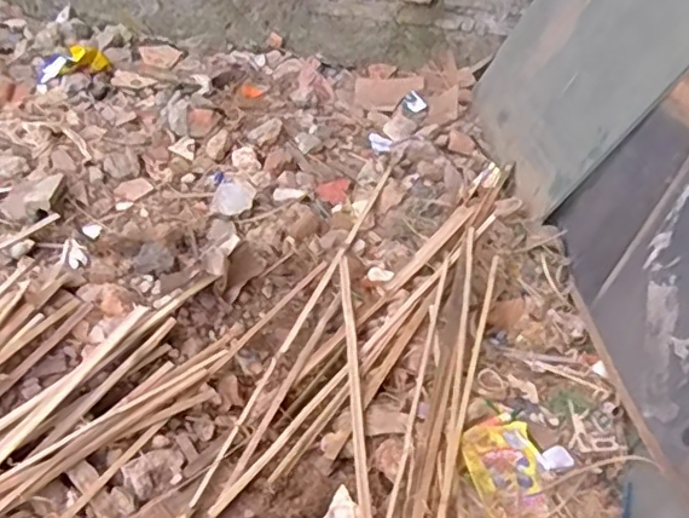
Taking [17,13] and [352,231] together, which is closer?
[352,231]

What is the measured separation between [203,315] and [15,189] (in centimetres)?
55.9

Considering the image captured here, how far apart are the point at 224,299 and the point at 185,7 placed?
1.181m

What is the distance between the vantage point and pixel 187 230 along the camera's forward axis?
1.372 meters

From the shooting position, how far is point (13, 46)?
1958 mm

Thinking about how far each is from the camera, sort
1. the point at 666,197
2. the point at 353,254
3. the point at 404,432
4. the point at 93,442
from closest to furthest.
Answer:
1. the point at 93,442
2. the point at 404,432
3. the point at 666,197
4. the point at 353,254

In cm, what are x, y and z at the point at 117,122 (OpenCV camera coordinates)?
(-58.2, -35.0, 167.8)

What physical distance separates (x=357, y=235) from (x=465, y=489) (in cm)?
63.4

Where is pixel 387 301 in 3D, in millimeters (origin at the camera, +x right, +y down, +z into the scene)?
(77, 82, 1296)

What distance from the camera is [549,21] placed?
1771mm

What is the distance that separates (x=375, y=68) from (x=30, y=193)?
1120mm

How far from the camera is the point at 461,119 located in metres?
1.919

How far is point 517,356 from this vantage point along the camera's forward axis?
1223mm

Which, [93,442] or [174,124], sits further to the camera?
[174,124]

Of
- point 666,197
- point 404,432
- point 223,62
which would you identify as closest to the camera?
point 404,432

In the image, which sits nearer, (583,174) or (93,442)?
(93,442)

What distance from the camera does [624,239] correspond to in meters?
1.272

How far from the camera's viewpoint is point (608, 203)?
1.388m

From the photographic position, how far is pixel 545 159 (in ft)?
5.201

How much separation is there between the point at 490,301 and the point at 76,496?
82.6 cm

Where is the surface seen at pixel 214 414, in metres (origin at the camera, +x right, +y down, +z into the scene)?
(-0.212, 0.253, 1.070)

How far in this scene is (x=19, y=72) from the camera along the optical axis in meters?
1.806

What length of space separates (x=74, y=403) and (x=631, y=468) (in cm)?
84.9
